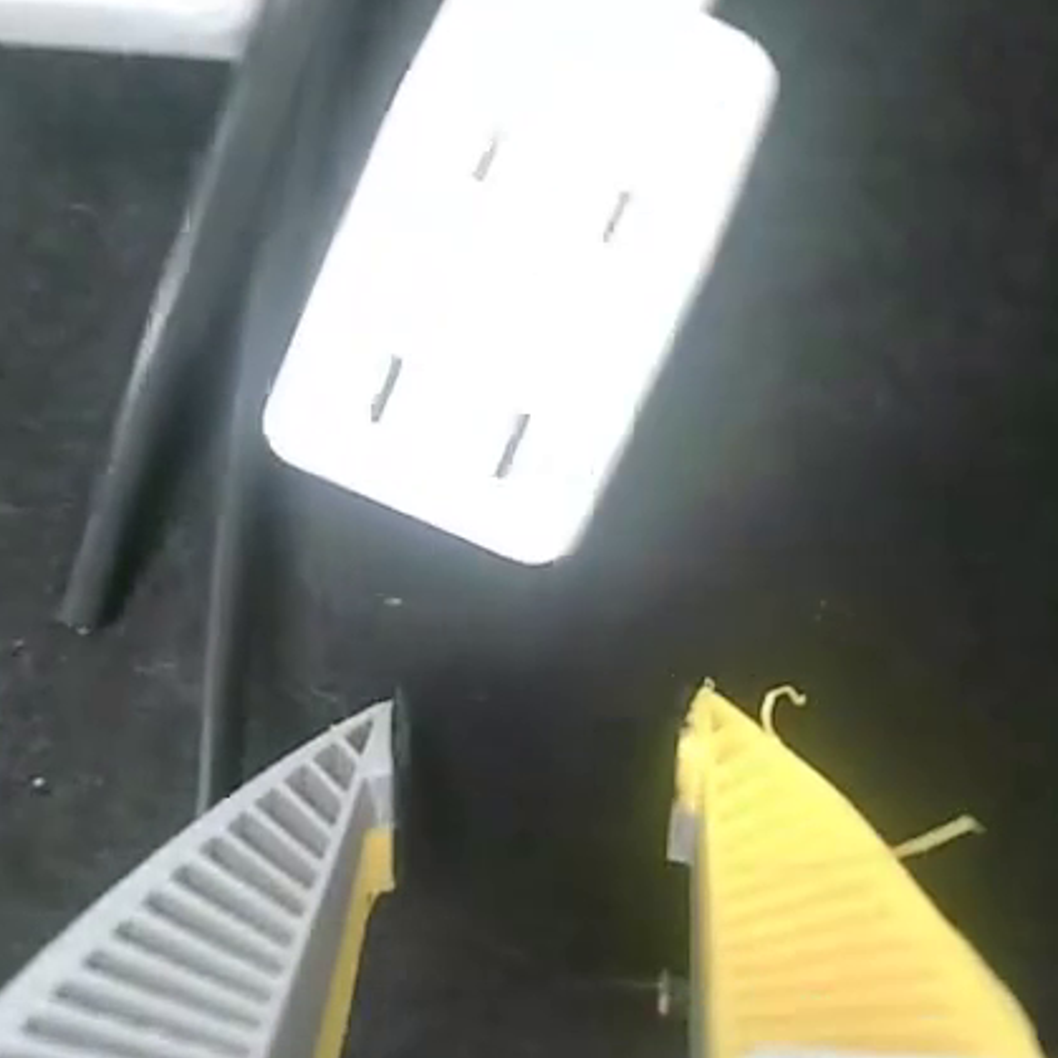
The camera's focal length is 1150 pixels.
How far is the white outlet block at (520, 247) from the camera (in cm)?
9.8
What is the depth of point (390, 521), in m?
0.124
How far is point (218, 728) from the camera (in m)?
0.126
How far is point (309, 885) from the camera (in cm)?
9.9
